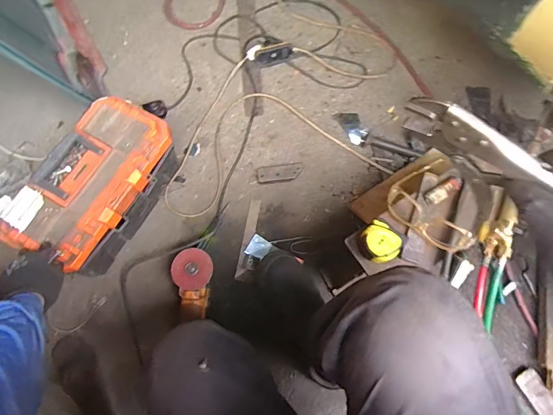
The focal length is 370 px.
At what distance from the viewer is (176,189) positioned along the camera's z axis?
97.8 cm

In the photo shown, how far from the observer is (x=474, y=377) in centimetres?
32.5

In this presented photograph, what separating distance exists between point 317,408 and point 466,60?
102.5 centimetres

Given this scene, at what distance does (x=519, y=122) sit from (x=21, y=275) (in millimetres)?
1149

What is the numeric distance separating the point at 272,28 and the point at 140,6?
17.11 inches

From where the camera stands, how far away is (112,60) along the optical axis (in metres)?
1.12

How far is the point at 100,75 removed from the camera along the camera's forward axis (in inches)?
42.16

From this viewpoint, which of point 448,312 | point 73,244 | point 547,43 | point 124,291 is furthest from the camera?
point 124,291

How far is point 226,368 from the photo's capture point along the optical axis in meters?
0.56

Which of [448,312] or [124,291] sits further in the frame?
[124,291]

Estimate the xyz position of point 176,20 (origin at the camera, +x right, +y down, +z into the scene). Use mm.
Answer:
(-308, -579, 1152)

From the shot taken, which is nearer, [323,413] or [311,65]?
[323,413]

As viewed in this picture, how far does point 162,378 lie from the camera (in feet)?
1.81

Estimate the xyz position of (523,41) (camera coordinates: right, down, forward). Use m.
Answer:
(0.358, -0.240, 0.552)

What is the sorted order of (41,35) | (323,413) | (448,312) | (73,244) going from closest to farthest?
(448,312) < (73,244) < (323,413) < (41,35)

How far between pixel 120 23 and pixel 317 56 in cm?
63.1

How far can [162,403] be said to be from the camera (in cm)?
53.1

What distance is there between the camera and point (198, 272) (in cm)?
82.2

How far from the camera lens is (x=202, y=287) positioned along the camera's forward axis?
0.83 meters

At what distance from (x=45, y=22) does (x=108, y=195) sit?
24.58 inches

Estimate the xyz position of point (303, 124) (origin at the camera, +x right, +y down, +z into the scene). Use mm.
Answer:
(75, -229, 1042)

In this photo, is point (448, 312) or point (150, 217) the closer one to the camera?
point (448, 312)

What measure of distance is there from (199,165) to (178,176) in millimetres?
63
